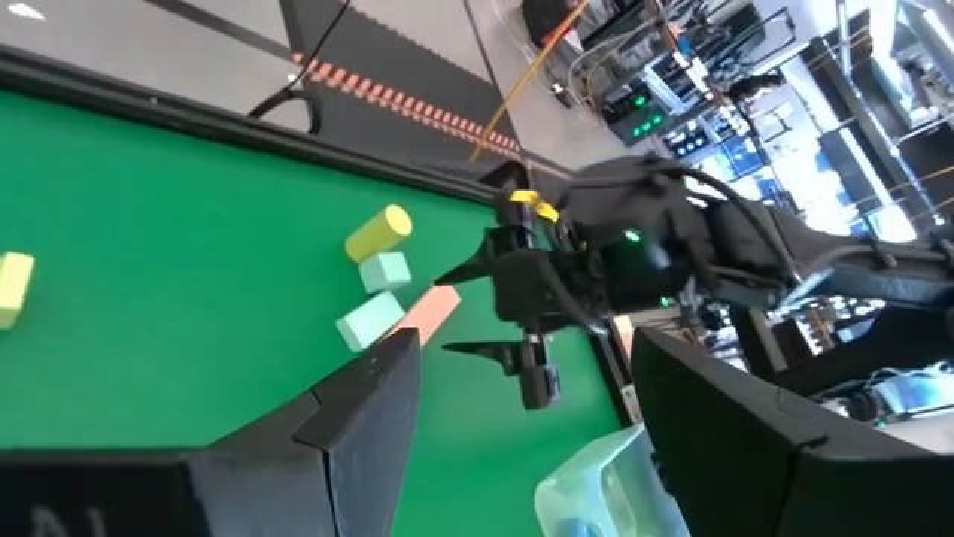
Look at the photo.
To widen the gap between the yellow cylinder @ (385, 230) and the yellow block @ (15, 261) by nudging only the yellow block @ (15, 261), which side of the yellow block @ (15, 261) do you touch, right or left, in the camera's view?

right

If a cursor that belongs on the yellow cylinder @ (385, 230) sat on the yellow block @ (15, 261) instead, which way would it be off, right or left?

left

